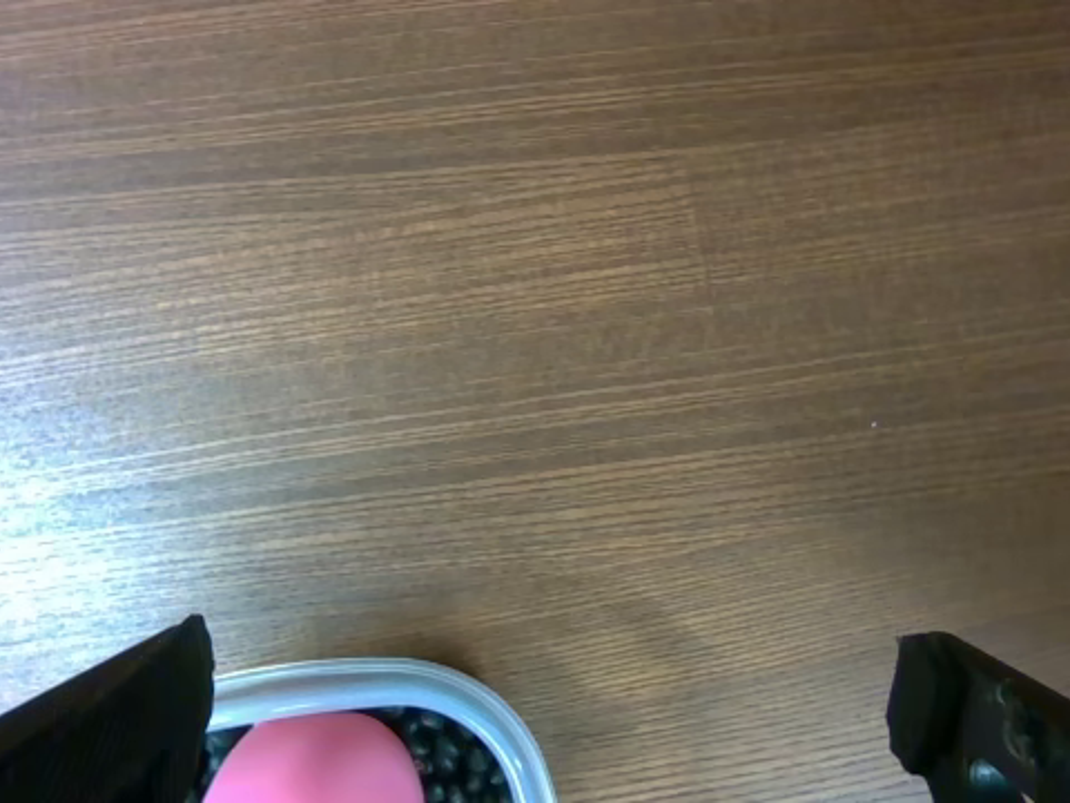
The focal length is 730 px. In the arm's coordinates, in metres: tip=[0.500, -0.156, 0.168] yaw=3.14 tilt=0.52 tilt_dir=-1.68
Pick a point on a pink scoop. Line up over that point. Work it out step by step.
Pink scoop: pixel (319, 757)
Where the gripper would land: (536, 534)
Error right in the image: about -0.062 m
Error up in the image: about -0.055 m
Image right, in the arm's axes = (cos(yaw), sin(yaw)) = (cos(3.14), sin(3.14)) = (-1.000, 0.002)
Image up, in the arm's axes = (-sin(yaw), cos(yaw)) = (-0.002, -1.000)
Move = error right * image right + error up * image up = -0.062 * (-1.000, 0.002) + (-0.055) * (-0.002, -1.000) = (0.062, 0.055) m
Goal = tip + move = (0.500, -0.156) + (0.062, 0.055) = (0.562, -0.101) m
Distance to move = sqrt(0.062^2 + 0.055^2) = 0.083 m
Lined up before moving (within 0.02 m)? 0.083 >= 0.02, so no
